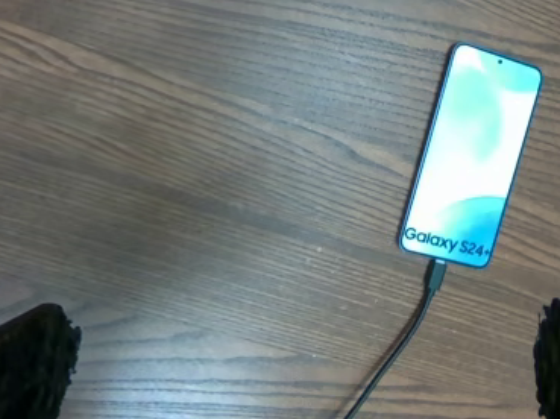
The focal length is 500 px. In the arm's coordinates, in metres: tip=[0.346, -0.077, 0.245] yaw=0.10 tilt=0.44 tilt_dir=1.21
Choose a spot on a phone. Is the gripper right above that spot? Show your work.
Phone: at (490, 84)
Where the gripper would land: (236, 182)
Error right in the picture ≈ 0.184 m
Error up in the picture ≈ 0.071 m
Picture right, in the arm's axes = (cos(yaw), sin(yaw)) = (cos(0.10), sin(0.10)) = (0.995, 0.100)
Picture up, in the arm's axes = (-sin(yaw), cos(yaw)) = (-0.100, 0.995)
Move = error right · picture right + error up · picture up = 0.184 · (0.995, 0.100) + 0.071 · (-0.100, 0.995) = (0.176, 0.089) m
Target = tip + move = (0.346, -0.077) + (0.176, 0.089) = (0.522, 0.012) m
Length of the move = √(0.176² + 0.089²) = 0.197 m
Lined up (within 0.02 m)? 0.197 ≥ 0.02, so no
